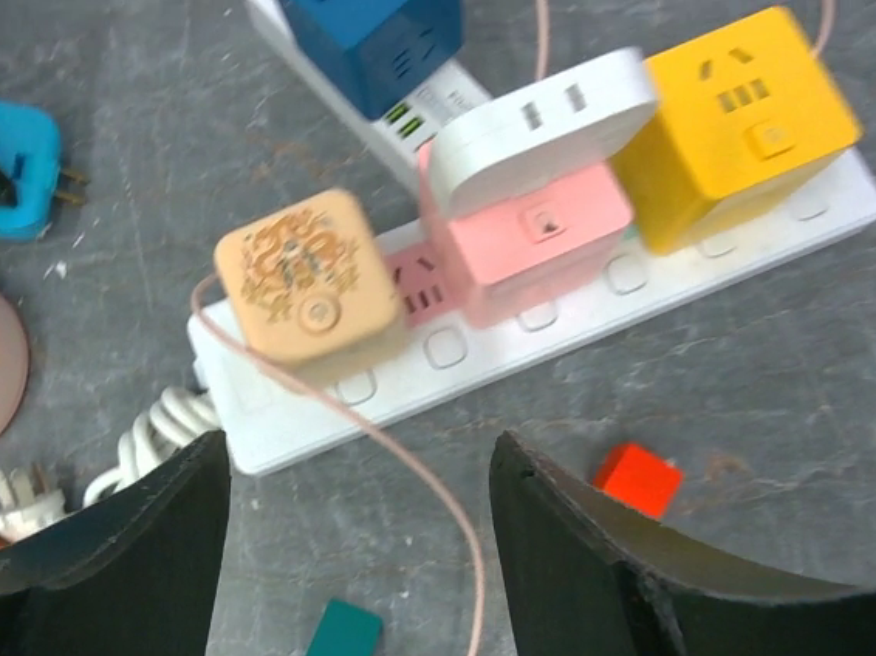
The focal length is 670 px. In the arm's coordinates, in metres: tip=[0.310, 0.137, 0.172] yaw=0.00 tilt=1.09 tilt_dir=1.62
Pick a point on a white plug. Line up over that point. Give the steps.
White plug: at (11, 520)
Going straight down, the gripper lands at: (396, 475)
Error right in the picture ≈ -0.167 m
Error up in the picture ≈ -0.020 m
Picture right, in the arm's axes = (cos(yaw), sin(yaw)) = (cos(0.00), sin(0.00)) = (1.000, 0.000)
Picture up, in the arm's axes = (-sin(yaw), cos(yaw)) = (0.000, 1.000)
Move = error right · picture right + error up · picture up = -0.167 · (1.000, 0.000) + (-0.020) · (0.000, 1.000) = (-0.167, -0.020) m
Target = tip + move = (0.310, 0.137) + (-0.167, -0.020) = (0.143, 0.117) m
Distance to move = √((-0.167)² + (-0.020)²) = 0.168 m
Lined up before moving (within 0.02 m)? 0.168 ≥ 0.02, so no
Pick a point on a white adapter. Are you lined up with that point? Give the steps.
White adapter: at (449, 95)
Going straight down, the gripper lands at: (396, 475)
Error right in the picture ≈ 0.028 m
Error up in the picture ≈ 0.171 m
Picture right, in the arm's axes = (cos(yaw), sin(yaw)) = (cos(0.00), sin(0.00)) = (1.000, 0.000)
Picture up, in the arm's axes = (-sin(yaw), cos(yaw)) = (0.000, 1.000)
Move = error right · picture right + error up · picture up = 0.028 · (1.000, 0.000) + 0.171 · (0.000, 1.000) = (0.028, 0.171) m
Target = tip + move = (0.310, 0.137) + (0.028, 0.171) = (0.338, 0.308) m
Distance to move = √(0.028² + 0.171²) = 0.173 m
Lined up (within 0.02 m)? 0.173 ≥ 0.02, so no
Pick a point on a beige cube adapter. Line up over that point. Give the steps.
Beige cube adapter: at (299, 262)
Going straight down, the gripper lands at: (396, 475)
Error right in the picture ≈ -0.029 m
Error up in the picture ≈ 0.071 m
Picture right, in the arm's axes = (cos(yaw), sin(yaw)) = (cos(0.00), sin(0.00)) = (1.000, 0.000)
Picture up, in the arm's axes = (-sin(yaw), cos(yaw)) = (0.000, 1.000)
Move = error right · picture right + error up · picture up = -0.029 · (1.000, 0.000) + 0.071 · (0.000, 1.000) = (-0.029, 0.071) m
Target = tip + move = (0.310, 0.137) + (-0.029, 0.071) = (0.281, 0.208) m
Distance to move = √((-0.029)² + 0.071²) = 0.077 m
Lined up before moving (within 0.02 m)? 0.077 ≥ 0.02, so no
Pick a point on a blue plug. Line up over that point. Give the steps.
Blue plug: at (11, 130)
Going straight down, the gripper lands at: (396, 475)
Error right in the picture ≈ -0.186 m
Error up in the picture ≈ 0.167 m
Picture right, in the arm's axes = (cos(yaw), sin(yaw)) = (cos(0.00), sin(0.00)) = (1.000, 0.000)
Picture up, in the arm's axes = (-sin(yaw), cos(yaw)) = (0.000, 1.000)
Move = error right · picture right + error up · picture up = -0.186 · (1.000, 0.000) + 0.167 · (0.000, 1.000) = (-0.186, 0.167) m
Target = tip + move = (0.310, 0.137) + (-0.186, 0.167) = (0.124, 0.304) m
Distance to move = √((-0.186)² + 0.167²) = 0.250 m
Lined up before moving (within 0.02 m)? 0.250 ≥ 0.02, so no
